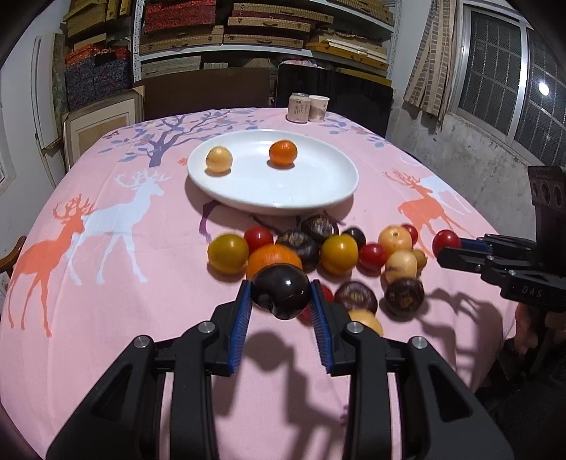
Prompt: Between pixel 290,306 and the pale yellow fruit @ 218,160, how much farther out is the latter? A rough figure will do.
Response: 7 in

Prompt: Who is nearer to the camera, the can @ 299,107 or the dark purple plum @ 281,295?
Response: the dark purple plum

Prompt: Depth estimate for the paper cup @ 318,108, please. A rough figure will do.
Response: 23 in

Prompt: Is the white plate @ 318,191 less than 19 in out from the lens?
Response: yep

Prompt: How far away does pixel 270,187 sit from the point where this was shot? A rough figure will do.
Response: 12 in

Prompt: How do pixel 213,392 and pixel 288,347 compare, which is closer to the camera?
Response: pixel 213,392

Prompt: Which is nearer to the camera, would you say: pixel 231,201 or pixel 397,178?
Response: pixel 231,201

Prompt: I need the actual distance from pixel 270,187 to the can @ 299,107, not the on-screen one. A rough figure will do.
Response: 16 in

